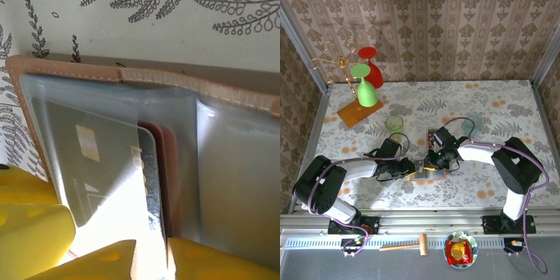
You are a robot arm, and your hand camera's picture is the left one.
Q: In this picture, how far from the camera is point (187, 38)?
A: 8.0 centimetres
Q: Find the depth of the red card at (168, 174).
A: 8.6 centimetres
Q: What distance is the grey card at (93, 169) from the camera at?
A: 10.7 centimetres
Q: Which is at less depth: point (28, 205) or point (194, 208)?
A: point (194, 208)
